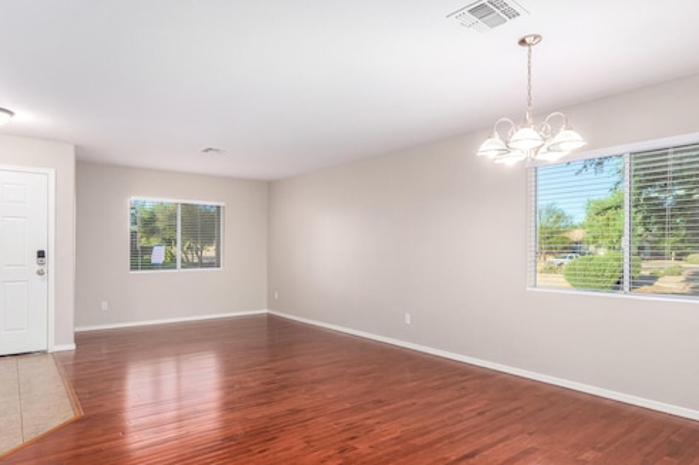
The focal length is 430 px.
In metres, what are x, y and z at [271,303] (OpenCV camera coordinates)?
(-1.52, 1.38, 8.14)

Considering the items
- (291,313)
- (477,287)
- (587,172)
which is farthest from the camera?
(291,313)

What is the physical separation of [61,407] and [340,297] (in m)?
3.95

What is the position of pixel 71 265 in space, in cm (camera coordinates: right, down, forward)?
(-342, 41, 511)

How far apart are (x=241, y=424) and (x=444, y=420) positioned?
4.88ft

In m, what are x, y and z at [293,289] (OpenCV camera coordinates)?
(-1.00, 1.02, 7.53)

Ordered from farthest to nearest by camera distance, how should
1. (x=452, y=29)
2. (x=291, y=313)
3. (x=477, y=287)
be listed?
(x=291, y=313), (x=477, y=287), (x=452, y=29)

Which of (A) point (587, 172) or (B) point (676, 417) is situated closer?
(B) point (676, 417)

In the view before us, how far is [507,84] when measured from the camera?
343cm

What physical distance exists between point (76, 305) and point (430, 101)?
227 inches

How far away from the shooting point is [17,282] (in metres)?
4.76

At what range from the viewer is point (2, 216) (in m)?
4.70

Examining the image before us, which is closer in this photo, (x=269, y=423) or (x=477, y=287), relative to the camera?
(x=269, y=423)

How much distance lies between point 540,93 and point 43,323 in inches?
230

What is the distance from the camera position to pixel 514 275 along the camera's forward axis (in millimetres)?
4355

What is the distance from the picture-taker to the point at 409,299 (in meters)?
5.45

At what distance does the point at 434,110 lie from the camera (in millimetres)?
4043

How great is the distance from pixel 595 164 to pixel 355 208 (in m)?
3.25

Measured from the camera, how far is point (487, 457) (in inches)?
102

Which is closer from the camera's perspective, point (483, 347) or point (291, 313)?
point (483, 347)

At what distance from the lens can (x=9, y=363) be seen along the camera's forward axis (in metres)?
4.44

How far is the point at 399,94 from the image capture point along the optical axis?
3647 millimetres

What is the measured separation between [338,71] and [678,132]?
2.63 m
